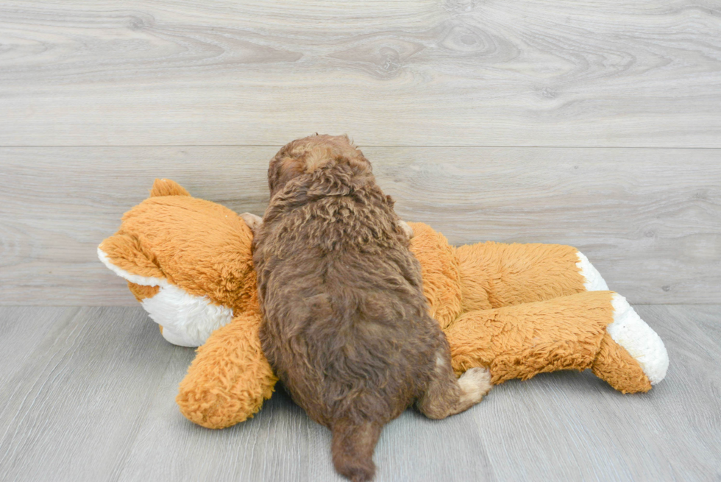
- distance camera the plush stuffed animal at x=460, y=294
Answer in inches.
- 28.3 inches
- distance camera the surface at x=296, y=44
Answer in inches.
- 28.4 inches
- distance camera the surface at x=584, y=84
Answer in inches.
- 29.7 inches
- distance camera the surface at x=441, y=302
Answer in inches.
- 27.3 inches
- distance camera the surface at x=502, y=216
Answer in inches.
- 31.7 inches
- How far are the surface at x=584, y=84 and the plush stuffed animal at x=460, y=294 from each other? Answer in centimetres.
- 28.5 centimetres
